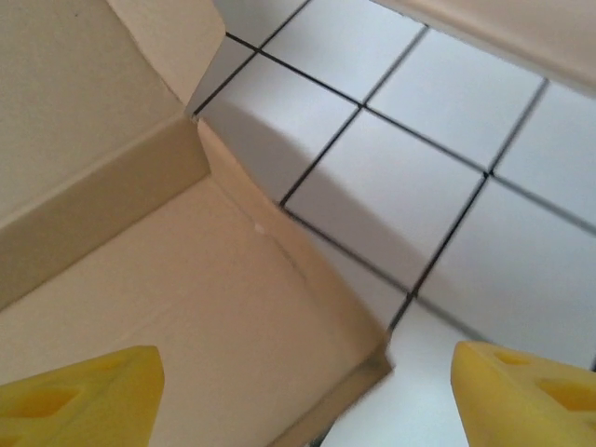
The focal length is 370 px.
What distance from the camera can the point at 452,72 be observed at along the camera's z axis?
10.93 inches

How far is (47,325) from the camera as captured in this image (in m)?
0.223

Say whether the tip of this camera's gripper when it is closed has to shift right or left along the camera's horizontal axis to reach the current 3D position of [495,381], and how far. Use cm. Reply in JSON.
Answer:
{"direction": "right", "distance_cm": 3.8}

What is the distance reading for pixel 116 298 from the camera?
22.7cm

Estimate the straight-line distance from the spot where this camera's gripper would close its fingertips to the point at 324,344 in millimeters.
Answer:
122

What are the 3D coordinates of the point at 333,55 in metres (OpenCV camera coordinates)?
(0.029, -0.136, 0.290)

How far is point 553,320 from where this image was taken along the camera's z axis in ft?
0.682

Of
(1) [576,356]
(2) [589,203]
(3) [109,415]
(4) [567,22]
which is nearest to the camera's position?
(3) [109,415]

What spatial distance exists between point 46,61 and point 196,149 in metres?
0.088

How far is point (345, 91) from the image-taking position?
276 mm

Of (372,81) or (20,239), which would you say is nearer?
(20,239)

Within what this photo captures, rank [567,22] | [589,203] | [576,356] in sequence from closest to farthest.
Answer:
1. [576,356]
2. [589,203]
3. [567,22]

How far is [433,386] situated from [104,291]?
0.665 feet

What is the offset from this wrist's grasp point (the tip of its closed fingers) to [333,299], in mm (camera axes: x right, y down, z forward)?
(19, 7, 120)

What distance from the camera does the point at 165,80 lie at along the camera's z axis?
0.210 m

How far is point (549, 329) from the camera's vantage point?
0.677 feet

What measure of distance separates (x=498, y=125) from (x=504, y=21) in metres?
0.093

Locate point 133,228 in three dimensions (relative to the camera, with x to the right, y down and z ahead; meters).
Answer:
(-0.109, 0.001, 0.244)

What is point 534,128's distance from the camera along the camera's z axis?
25.5 centimetres

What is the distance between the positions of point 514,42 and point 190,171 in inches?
10.47

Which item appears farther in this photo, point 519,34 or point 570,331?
point 519,34

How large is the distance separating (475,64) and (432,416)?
24.9 cm

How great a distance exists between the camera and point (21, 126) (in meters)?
0.190

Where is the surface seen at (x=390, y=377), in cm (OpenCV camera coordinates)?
(5.1, 8.3, 20.2)

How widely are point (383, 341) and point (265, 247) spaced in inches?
3.53

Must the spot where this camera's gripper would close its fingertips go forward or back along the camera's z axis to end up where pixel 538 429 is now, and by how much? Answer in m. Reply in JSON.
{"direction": "back", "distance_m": 0.032}

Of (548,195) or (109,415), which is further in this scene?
(548,195)
